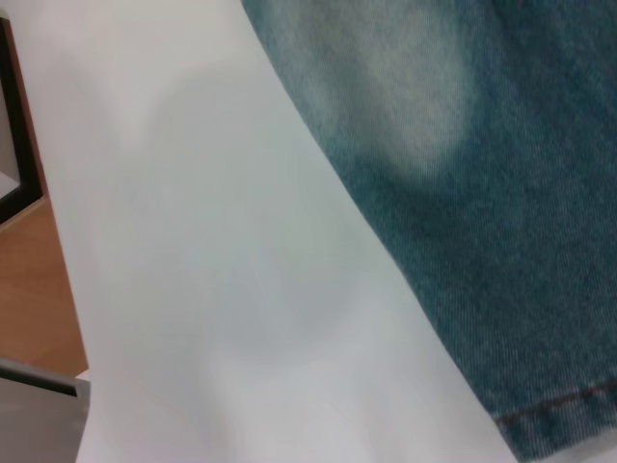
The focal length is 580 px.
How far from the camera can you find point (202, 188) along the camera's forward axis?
0.983ft

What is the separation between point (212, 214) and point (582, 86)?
0.574ft

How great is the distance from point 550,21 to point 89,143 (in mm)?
254

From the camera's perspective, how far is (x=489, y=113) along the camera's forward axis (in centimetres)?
24.8

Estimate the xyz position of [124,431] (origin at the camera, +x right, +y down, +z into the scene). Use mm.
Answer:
(-84, 87, 259)

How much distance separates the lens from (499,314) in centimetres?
21.4

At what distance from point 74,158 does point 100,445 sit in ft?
0.547

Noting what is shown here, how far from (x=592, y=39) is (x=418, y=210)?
0.331ft

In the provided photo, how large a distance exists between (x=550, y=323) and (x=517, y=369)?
0.021 meters

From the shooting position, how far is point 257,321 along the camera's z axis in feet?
0.845

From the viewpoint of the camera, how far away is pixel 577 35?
0.246 meters

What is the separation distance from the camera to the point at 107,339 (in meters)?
0.283

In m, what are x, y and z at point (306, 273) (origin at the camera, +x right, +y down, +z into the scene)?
(-0.004, 0.018, 0.259)

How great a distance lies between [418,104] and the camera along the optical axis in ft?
0.856

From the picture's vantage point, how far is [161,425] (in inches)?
9.99

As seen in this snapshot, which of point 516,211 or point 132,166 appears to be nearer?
point 516,211

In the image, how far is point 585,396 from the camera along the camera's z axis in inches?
7.69

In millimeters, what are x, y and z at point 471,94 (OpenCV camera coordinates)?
(68, -60, 254)

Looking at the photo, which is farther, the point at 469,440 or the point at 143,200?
the point at 143,200

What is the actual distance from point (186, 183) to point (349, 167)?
98mm

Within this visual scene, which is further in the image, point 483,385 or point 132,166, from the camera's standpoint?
point 132,166
